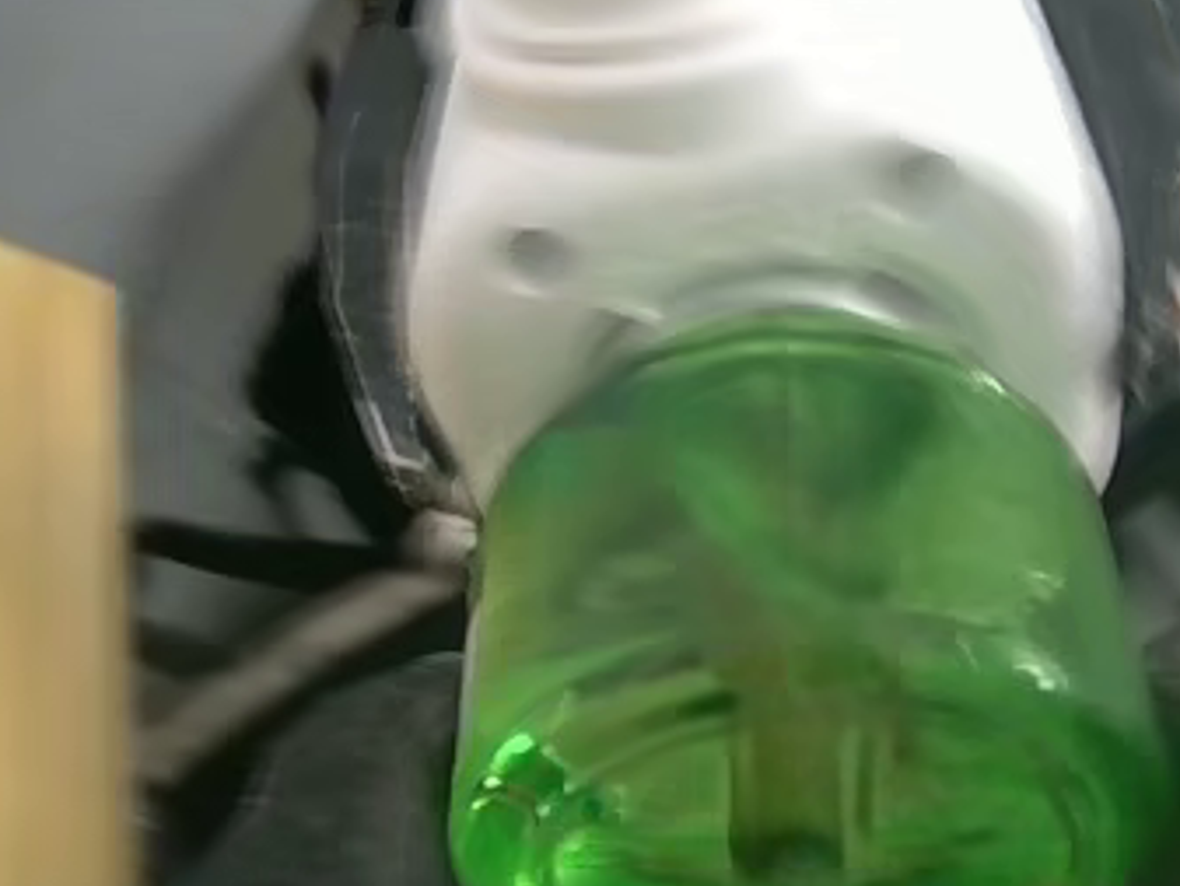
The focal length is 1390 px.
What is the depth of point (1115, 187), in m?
0.10
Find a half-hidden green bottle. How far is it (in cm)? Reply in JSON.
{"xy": [782, 842], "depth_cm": 7.8}
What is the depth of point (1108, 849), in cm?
7.8
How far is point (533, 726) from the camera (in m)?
0.07
